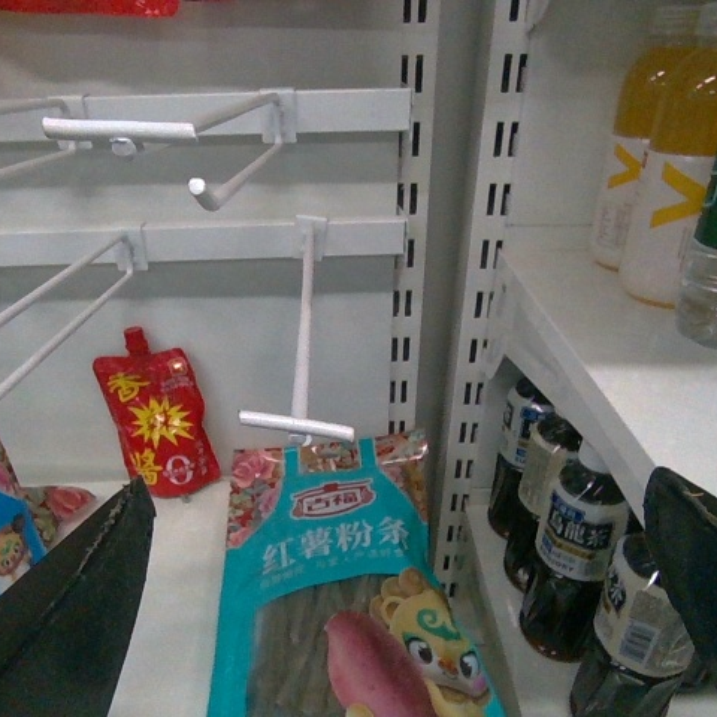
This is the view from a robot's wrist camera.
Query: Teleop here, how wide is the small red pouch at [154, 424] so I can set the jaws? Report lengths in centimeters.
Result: 9.0 centimeters.
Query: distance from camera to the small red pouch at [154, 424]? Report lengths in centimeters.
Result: 57.9 centimeters.
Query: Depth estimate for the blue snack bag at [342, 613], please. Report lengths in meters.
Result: 0.428 meters.
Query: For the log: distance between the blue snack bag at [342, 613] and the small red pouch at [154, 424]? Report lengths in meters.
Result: 0.265 meters.
